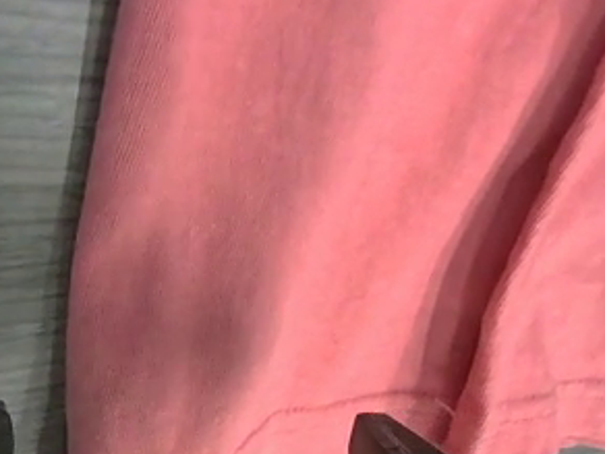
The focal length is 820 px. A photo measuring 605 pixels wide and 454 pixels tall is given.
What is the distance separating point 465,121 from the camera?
0.200m

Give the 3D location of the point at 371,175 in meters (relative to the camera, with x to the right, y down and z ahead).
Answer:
(0.015, -0.011, 0.186)

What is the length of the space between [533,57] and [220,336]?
103 millimetres

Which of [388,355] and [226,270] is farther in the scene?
[388,355]

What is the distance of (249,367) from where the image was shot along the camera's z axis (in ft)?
0.559

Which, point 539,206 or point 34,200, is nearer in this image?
point 34,200

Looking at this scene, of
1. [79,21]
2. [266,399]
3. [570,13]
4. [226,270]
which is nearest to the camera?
[79,21]

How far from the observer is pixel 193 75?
0.145 meters

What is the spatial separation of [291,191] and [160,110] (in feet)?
0.116

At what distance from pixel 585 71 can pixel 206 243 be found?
117 mm

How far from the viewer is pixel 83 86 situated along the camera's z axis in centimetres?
14.0

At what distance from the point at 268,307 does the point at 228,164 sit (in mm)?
32

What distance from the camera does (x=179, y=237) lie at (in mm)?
154

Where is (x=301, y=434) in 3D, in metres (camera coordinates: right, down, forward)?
(0.000, 0.053, 0.205)

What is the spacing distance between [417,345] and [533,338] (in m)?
0.043

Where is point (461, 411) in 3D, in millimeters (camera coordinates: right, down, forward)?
(45, 53, 236)

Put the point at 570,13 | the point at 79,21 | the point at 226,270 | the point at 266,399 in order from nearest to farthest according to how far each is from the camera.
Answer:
the point at 79,21, the point at 226,270, the point at 266,399, the point at 570,13

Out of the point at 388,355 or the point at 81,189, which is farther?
the point at 388,355

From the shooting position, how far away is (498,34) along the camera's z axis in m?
0.197

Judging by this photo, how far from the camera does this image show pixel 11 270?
14.3 cm

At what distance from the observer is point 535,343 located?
0.247m

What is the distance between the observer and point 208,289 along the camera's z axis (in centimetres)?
16.1

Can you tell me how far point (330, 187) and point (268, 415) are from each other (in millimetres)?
57
